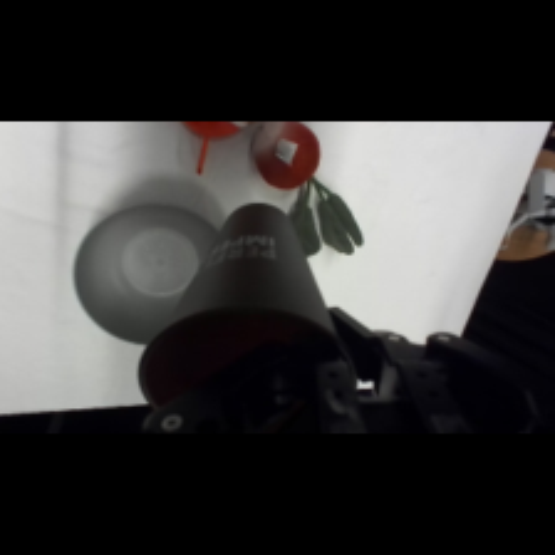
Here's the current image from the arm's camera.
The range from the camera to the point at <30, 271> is 357 millimetres.
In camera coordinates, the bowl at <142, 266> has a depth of 389 millimetres.
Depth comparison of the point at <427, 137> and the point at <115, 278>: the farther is the point at <427, 137>.
